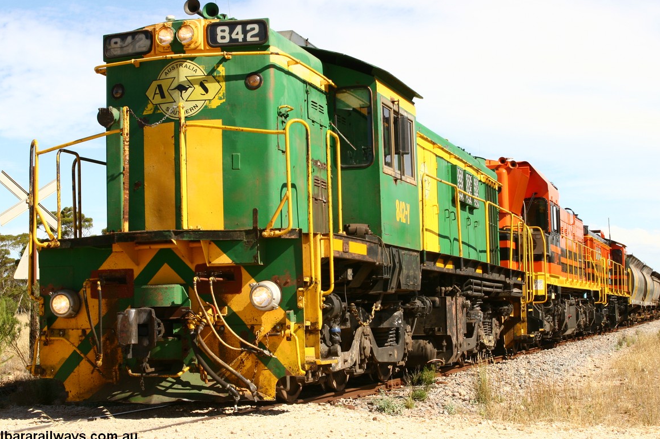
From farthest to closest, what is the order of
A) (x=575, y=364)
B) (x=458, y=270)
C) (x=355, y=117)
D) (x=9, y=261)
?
1. (x=9, y=261)
2. (x=575, y=364)
3. (x=458, y=270)
4. (x=355, y=117)

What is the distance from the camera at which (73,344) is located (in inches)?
296

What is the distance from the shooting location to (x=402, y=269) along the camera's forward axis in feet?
29.4

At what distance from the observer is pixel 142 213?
301 inches

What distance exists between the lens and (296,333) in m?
6.89

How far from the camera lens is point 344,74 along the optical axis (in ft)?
29.3

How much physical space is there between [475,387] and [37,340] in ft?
16.4

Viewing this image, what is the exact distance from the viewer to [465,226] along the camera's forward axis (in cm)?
1246

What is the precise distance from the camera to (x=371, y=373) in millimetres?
9863

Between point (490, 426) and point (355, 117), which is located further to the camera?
point (355, 117)

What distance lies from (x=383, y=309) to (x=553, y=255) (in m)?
9.31

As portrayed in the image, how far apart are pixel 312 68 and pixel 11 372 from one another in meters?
6.71

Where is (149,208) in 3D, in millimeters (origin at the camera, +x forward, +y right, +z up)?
(7622, -1822, 113)

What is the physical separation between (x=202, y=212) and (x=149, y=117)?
118 cm

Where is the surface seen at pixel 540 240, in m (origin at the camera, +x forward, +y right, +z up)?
(16.71, 4.67, -0.46)

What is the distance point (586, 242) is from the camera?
24810mm

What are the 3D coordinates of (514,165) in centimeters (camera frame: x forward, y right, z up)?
(1714, 420, 123)

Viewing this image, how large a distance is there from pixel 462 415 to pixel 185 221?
11.1ft

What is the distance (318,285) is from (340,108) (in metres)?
2.79

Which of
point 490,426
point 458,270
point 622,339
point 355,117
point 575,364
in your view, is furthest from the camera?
point 622,339

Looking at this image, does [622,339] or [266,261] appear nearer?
[266,261]

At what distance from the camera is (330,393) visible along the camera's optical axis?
28.6 ft

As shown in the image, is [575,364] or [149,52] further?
[575,364]
